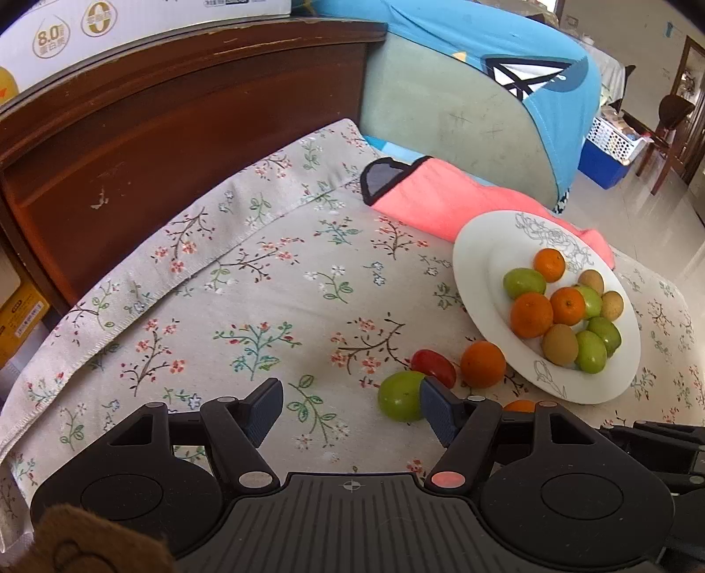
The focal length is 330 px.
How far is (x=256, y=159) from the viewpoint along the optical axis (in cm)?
30.2

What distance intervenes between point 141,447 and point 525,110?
46.0 centimetres

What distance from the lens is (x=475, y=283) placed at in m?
0.241

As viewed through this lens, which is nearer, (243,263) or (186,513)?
(186,513)

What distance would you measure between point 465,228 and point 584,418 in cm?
18.7

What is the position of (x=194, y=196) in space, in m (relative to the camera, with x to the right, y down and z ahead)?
(-0.141, -0.096, 0.258)

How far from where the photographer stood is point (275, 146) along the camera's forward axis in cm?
31.7

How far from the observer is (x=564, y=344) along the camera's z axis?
0.199 meters

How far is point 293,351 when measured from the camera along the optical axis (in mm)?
207

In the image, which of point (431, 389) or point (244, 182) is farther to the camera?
point (244, 182)

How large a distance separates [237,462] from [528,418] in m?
0.082

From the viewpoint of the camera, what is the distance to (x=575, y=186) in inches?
48.42

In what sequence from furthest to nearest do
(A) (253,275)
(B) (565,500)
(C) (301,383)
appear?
1. (A) (253,275)
2. (C) (301,383)
3. (B) (565,500)

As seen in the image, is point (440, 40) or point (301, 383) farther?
point (440, 40)

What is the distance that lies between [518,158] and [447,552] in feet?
1.478

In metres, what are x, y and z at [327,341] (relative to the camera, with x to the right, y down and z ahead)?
(-0.017, 0.024, 0.214)

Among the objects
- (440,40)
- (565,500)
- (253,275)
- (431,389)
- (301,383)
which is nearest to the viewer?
(565,500)

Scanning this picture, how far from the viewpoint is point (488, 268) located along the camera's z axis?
0.852 feet

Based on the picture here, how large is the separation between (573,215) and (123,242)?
4.507 ft

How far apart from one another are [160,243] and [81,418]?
14.4 centimetres

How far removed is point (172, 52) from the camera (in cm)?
14.7

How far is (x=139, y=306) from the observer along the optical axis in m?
0.202

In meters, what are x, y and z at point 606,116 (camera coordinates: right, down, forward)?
(1.254, -0.931, 1.059)
